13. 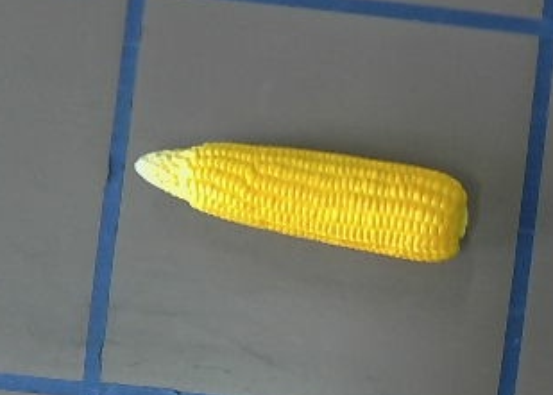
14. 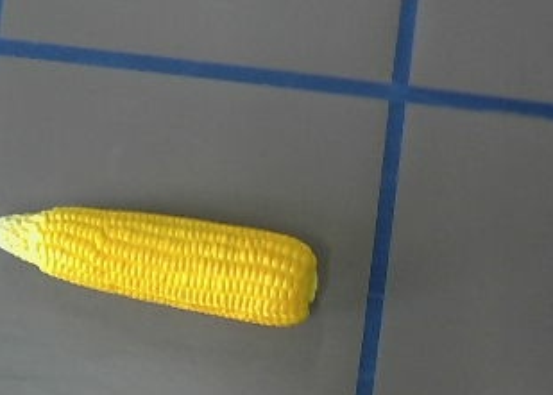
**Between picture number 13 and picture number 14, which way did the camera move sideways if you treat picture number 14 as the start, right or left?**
Left

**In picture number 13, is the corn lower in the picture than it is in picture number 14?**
No

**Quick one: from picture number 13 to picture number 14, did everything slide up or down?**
Down

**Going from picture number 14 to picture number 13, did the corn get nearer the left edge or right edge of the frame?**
Right edge

